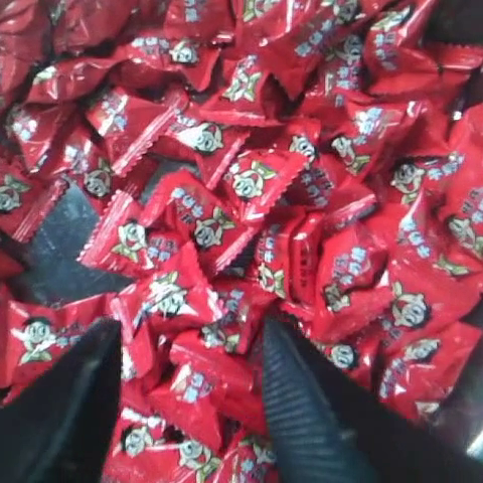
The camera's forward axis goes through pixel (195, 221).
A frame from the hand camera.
In the camera's frame, with x right, y down, z forward, what is the (x, y, z) position of the cartoon-face candy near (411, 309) in mm? -> 70, 29, 163
